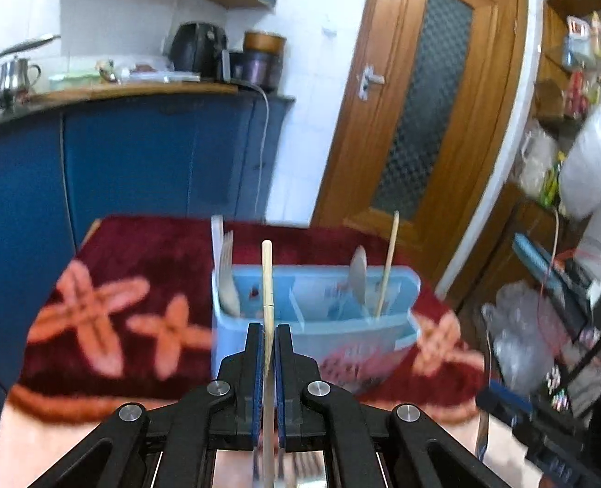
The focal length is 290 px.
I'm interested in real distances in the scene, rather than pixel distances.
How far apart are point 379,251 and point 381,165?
97.6cm

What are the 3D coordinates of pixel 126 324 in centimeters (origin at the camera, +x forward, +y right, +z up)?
(25.0, -18.1, -8.3)

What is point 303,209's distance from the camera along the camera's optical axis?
1.706 m

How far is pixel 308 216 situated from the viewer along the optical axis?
1.717 m

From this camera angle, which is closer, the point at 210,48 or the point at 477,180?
the point at 210,48

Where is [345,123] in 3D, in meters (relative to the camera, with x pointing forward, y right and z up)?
(1.326, 0.234, 0.599)

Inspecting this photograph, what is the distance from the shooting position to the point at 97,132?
1.605ft

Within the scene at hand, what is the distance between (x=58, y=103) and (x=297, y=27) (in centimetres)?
133.8

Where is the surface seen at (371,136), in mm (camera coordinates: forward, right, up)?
(1314, 355, 529)

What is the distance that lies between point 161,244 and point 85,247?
0.117 meters

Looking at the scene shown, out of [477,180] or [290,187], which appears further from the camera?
[290,187]

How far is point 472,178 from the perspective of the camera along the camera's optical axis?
1268 millimetres

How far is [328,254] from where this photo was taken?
47.1 centimetres

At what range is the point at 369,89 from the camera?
120.7 cm

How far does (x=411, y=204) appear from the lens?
1.439 metres

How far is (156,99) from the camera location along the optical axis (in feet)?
2.022

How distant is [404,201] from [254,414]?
1512 millimetres

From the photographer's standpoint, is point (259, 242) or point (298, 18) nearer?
point (259, 242)

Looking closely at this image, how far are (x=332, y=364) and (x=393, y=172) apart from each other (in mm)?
1339

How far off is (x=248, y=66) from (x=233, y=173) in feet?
1.820

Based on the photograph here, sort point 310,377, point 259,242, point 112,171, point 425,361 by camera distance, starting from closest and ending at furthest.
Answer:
point 310,377 → point 425,361 → point 259,242 → point 112,171

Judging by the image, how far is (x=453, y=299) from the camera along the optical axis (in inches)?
53.78

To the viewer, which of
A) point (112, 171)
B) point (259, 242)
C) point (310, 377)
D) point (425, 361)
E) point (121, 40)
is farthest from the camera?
point (121, 40)
